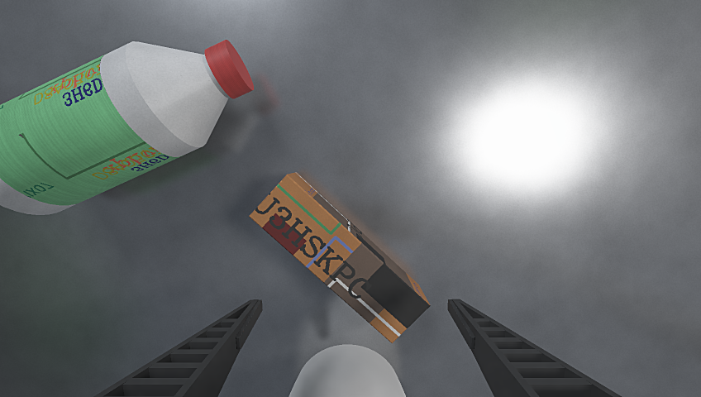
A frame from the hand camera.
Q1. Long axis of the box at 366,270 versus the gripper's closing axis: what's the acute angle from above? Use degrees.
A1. 44

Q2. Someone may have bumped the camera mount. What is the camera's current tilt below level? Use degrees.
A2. 83

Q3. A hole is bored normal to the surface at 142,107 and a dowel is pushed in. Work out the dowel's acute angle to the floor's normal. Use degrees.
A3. 20

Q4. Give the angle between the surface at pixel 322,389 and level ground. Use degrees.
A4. 87

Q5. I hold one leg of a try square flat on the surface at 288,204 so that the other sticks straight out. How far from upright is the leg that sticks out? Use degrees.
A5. 0

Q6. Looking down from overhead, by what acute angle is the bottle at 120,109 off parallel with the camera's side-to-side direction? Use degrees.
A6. 24

